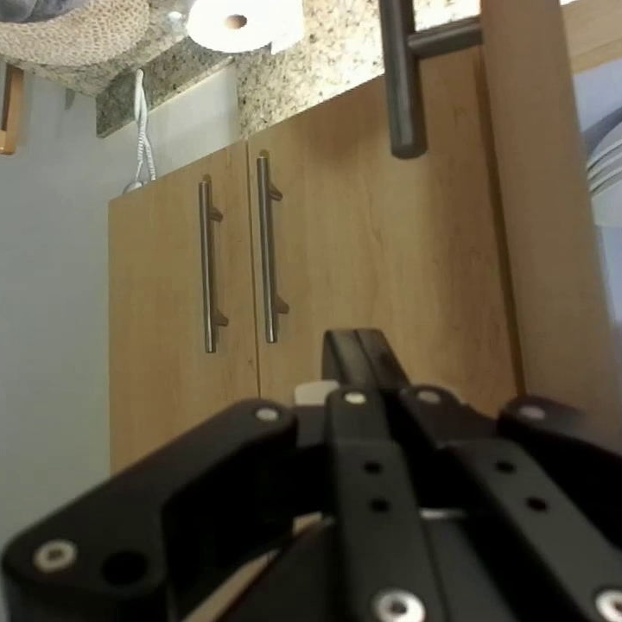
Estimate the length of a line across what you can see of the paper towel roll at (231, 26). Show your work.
Real size ≈ 18.4 cm
Edge pixels: (187, 26), (301, 26)
Size in the image = 301 - 187 = 114 px
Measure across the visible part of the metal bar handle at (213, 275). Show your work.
Real size ≈ 21.4 cm
Edge pixels: (209, 176), (216, 347)
Size in the image = √((216 - 209)² + (347 - 176)²) = 171 px
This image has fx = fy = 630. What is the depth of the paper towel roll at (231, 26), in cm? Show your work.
Distance from the camera = focal length · real size / size in the image = 630 · 18.4 / 114 = 101.7 cm
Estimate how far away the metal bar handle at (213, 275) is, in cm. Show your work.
Distance from the camera = focal length · real size / size in the image = 630 · 21.4 / 171 = 78.8 cm
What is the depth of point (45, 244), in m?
1.72
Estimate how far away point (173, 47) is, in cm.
134.1
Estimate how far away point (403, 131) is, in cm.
20.7
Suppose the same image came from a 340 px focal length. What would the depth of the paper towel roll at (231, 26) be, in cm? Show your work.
Distance from the camera = focal length · real size / size in the image = 340 · 18.4 / 114 = 54.9 cm
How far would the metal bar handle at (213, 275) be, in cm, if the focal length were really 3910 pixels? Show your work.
Distance from the camera = focal length · real size / size in the image = 3910 · 21.4 / 171 = 489.3 cm
